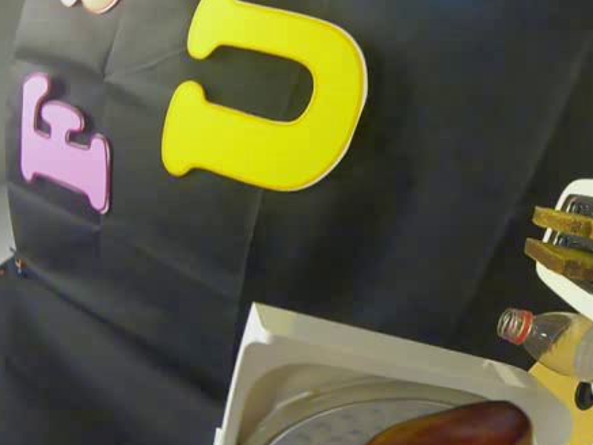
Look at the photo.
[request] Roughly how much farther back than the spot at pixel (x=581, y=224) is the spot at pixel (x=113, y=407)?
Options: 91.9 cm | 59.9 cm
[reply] 59.9 cm
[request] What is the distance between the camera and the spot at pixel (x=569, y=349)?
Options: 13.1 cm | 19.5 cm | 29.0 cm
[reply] 29.0 cm
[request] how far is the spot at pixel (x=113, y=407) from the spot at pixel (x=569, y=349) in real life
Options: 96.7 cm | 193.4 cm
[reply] 96.7 cm
